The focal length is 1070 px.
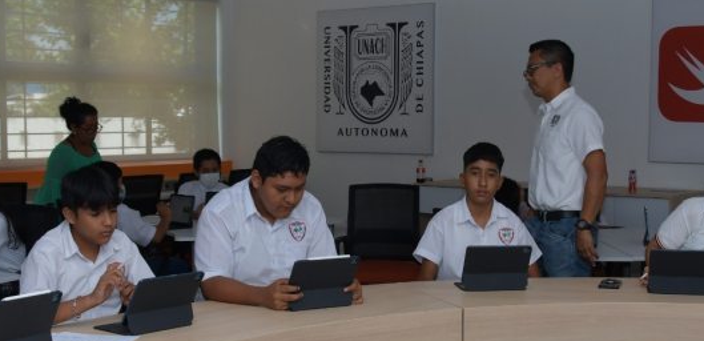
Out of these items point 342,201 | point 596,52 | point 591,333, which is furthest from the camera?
point 342,201

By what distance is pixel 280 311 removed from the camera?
3261 millimetres

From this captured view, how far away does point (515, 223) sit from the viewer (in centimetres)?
427

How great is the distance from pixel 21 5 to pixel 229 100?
2376 millimetres

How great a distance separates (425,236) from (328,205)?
5.69 metres

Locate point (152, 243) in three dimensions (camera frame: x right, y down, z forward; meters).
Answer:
(-1.16, 0.42, 6.25)

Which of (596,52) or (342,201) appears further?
(342,201)

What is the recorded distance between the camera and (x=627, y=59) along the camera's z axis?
312 inches

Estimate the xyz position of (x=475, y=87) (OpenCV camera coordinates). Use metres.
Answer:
(1.02, -0.69, 8.82)

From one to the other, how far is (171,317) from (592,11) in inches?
229

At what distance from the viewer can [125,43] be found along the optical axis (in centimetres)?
985

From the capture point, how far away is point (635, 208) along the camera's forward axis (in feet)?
24.2

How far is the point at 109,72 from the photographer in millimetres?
9690

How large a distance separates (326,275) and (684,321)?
120 centimetres

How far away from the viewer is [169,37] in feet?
33.8

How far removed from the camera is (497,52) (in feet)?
28.4

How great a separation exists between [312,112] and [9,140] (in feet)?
8.76

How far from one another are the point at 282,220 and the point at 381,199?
2.83 meters

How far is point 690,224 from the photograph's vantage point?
4.15 meters

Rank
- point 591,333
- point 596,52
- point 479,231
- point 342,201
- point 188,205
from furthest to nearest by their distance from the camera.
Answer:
point 342,201 > point 596,52 > point 188,205 > point 479,231 > point 591,333

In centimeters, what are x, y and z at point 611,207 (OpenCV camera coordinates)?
(184, 26, 750)

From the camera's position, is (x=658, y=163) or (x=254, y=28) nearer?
(x=658, y=163)

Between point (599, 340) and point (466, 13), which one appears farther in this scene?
point (466, 13)
